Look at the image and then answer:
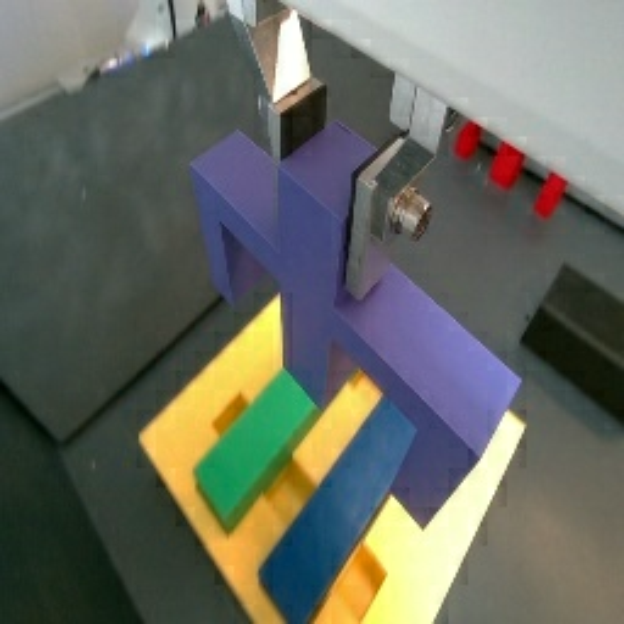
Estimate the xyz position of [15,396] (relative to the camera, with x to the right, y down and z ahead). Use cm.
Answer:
(-26.0, 5.5, 34.1)

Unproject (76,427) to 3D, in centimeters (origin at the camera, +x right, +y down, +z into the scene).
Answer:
(-21.8, 8.1, 36.3)

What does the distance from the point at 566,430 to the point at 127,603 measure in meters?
0.418

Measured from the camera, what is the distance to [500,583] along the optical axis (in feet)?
1.027

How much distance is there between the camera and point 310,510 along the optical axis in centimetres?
25.9

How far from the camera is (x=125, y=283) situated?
385 millimetres

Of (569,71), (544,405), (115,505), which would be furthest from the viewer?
(544,405)

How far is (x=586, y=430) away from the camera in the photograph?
0.379 metres

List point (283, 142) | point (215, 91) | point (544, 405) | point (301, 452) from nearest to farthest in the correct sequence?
point (283, 142)
point (301, 452)
point (544, 405)
point (215, 91)

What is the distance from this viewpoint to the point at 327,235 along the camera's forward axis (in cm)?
13.1

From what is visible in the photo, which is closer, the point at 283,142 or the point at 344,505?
the point at 283,142

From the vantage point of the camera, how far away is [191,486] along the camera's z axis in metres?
0.294

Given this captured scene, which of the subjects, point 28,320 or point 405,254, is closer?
point 28,320

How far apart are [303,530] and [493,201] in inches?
18.10

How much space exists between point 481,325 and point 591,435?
0.131 metres

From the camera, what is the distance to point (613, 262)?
490 millimetres

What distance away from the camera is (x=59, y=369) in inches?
13.91

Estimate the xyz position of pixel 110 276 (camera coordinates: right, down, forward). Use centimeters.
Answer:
(-19.3, -2.8, 37.7)

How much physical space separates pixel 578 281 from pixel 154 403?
47.6 centimetres

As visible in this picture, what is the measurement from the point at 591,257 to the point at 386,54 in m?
0.552

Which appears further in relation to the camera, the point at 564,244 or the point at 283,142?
the point at 564,244

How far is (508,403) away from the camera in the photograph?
13.4 centimetres

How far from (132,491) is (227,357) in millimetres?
125
